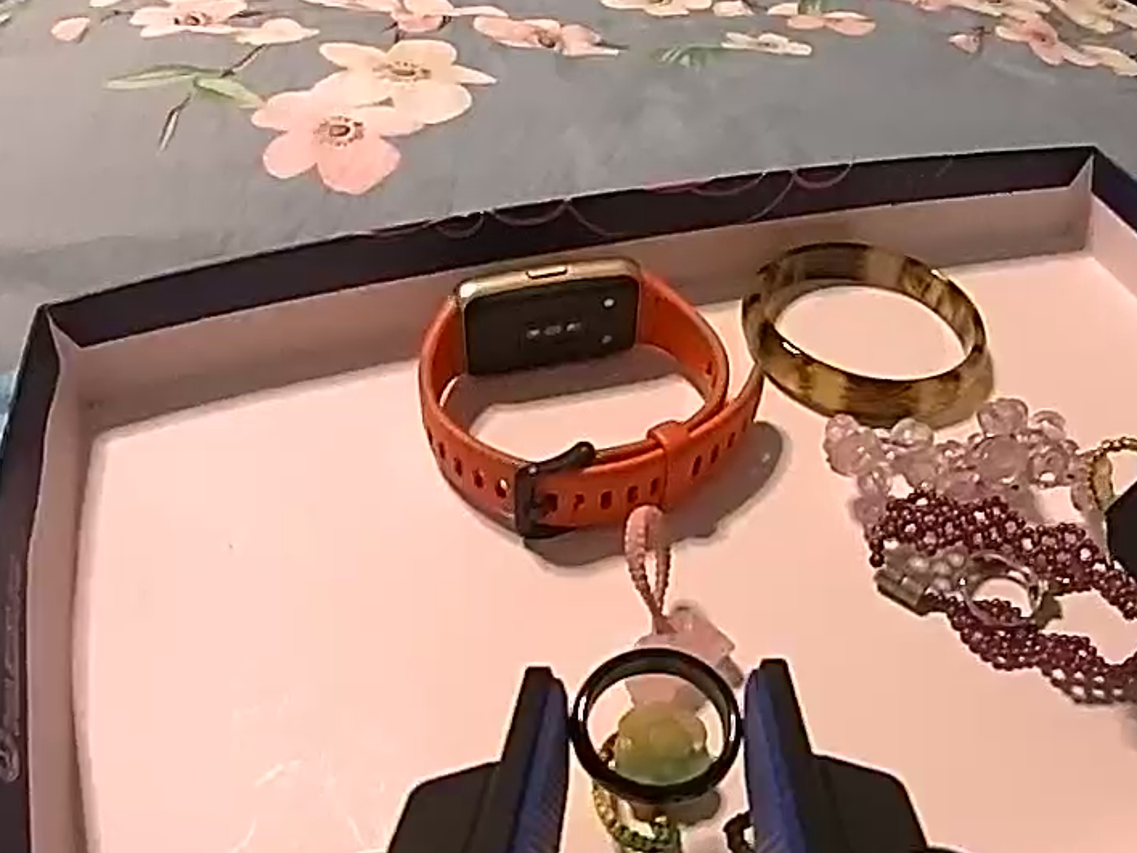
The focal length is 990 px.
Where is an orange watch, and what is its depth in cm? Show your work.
Pixel: (511, 323)
Edges: (424, 426), (729, 364)
Size in pixels = √((729 − 424)² + (426 − 364)²) = 311 px
Actual size ≈ 6.7 cm
Distance from the camera = focal length × actual size / size in pixels = 990 × 6.7 / 311 = 21.3 cm
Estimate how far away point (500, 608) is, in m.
0.182
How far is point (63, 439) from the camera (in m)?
0.192
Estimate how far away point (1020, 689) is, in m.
0.174
